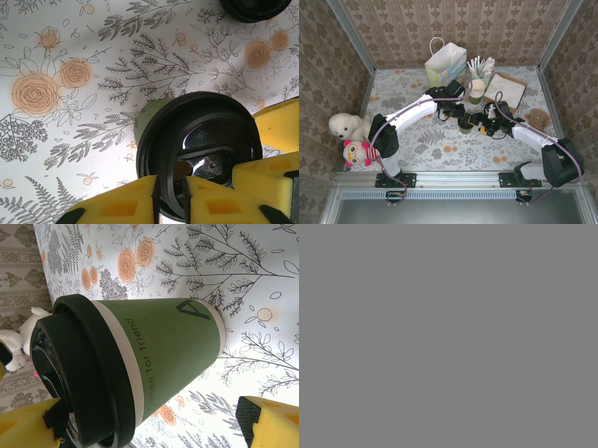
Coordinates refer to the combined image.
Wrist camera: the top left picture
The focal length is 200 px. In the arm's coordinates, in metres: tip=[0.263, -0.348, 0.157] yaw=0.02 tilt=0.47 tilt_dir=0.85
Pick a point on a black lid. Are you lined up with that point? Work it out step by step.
Black lid: pixel (200, 142)
Going straight down, the gripper lands at: (158, 167)
Offset right in the picture ≈ 0.026 m
Offset up in the picture ≈ 0.011 m
Picture right, in the arm's axes = (cos(yaw), sin(yaw)) = (cos(0.02), sin(0.02)) = (1.000, 0.020)
Picture up, in the arm's axes = (-sin(yaw), cos(yaw)) = (-0.020, 1.000)
Move = offset right · picture right + offset up · picture up = 0.026 · (1.000, 0.020) + 0.011 · (-0.020, 1.000) = (0.026, 0.012) m
New position = tip + move = (0.263, -0.348) + (0.026, 0.012) = (0.289, -0.336) m
Distance to move = √(0.026² + 0.012²) = 0.029 m
Lined up (within 0.02 m)? 0.029 ≥ 0.02, so no
